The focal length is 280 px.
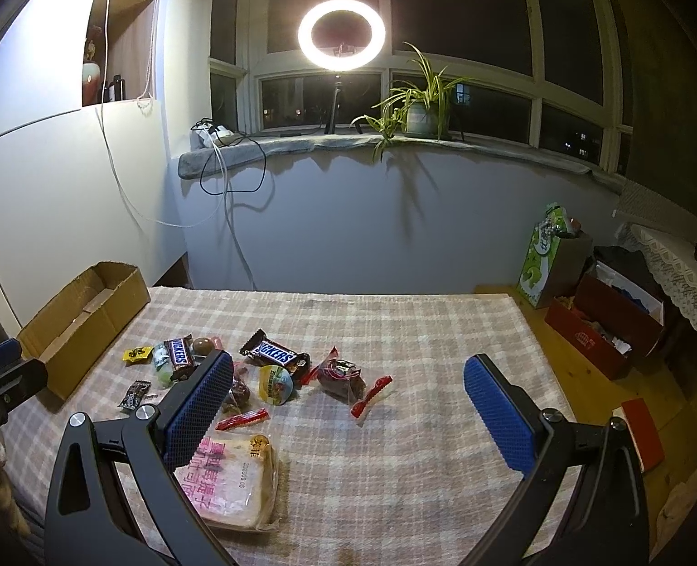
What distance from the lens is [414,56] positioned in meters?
1.03

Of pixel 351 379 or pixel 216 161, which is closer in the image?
pixel 351 379

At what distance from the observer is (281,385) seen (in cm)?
25.9

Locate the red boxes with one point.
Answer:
(606, 321)

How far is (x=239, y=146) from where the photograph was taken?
25.70 inches

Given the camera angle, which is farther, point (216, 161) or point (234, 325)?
point (216, 161)

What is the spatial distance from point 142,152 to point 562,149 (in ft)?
6.79

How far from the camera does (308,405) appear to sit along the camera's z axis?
0.26 m

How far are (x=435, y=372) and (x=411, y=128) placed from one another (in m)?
0.60

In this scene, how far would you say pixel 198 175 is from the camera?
69.2 cm

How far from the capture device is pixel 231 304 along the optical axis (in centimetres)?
39.6

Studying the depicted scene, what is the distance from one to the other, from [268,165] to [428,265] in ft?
1.80

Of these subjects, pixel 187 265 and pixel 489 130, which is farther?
pixel 489 130

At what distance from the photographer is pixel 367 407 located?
25.9cm

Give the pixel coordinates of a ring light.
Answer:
(341,34)

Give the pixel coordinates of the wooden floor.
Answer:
[581,387]

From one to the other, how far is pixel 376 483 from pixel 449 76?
161.1cm

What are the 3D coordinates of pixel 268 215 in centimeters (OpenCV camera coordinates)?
(-23.0, -19.2, 76.3)

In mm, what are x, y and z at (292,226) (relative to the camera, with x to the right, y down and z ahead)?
(-160, -162, 777)

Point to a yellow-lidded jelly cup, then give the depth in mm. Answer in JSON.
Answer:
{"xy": [277, 384], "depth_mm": 260}

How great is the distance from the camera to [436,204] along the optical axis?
2.380ft
